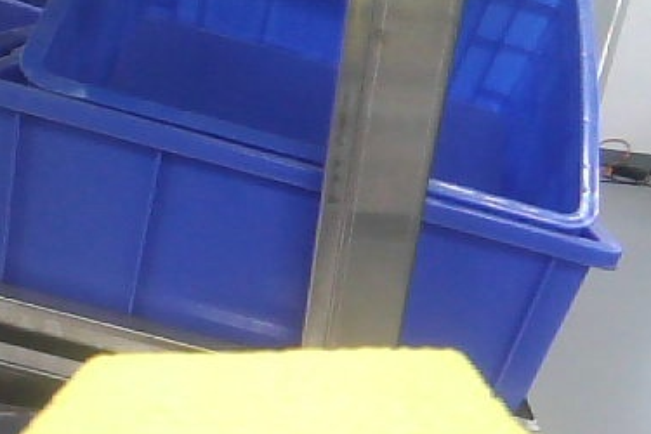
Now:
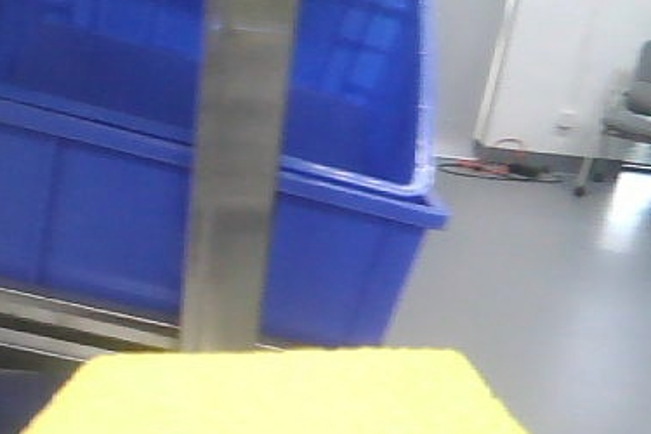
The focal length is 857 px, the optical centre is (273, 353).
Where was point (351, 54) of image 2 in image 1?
[488, 55]
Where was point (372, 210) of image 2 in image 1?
[527, 243]
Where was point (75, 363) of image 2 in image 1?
hidden
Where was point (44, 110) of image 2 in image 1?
[150, 120]
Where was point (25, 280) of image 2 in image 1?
[119, 310]
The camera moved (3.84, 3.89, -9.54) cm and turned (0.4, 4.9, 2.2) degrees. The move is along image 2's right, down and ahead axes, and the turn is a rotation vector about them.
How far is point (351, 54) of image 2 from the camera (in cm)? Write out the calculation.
Same point in image 1: (488, 55)
Lens distortion: small
Without the rotation = (488, 55) rotated by (-0.4, -4.9, -2.2) degrees = (400, 60)
Shift in x = 400 - 351 = 49 px
Pixels from centre = 400 - 273 = 127 px
Depth = (focal length * move right - pixels from centre * move ahead) / shift = (857 * 3.84 - 127 * (-9.54)) / 49 = (3290.88 - (-1211.58)) / 49 = 4502.46 / 49 = 91.9 cm
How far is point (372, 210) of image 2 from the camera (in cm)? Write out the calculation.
Same point in image 1: (527, 243)
Lens distortion: small
Without the rotation = (527, 243) rotated by (-0.4, -4.9, -2.2) degrees = (445, 243)
Shift in x = 445 - 372 = 73 px
Pixels from centre = 445 - 273 = 172 px
Depth = (focal length * move right - pixels from centre * move ahead) / shift = (857 * 3.84 - 172 * (-9.54)) / 73 = (3290.88 - (-1640.88)) / 73 = 4931.76 / 73 = 67.6 cm
